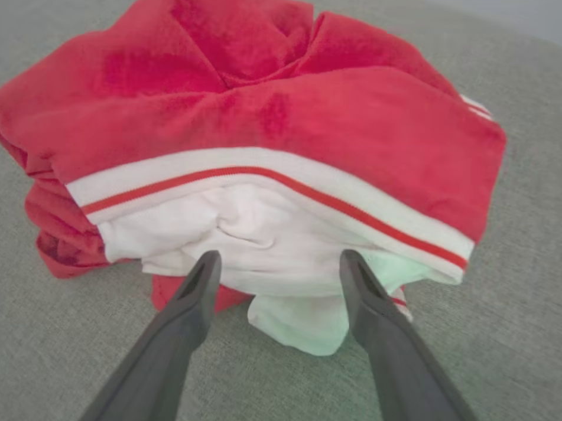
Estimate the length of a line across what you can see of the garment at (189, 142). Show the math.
True span ≈ 19.9 cm
Edge pixels: (1, 87), (483, 229)
Apparent span = √((483 − 1)² + (229 − 87)²) = 502 px
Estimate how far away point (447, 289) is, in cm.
14.1
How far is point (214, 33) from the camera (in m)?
0.12
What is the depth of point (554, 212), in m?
0.16
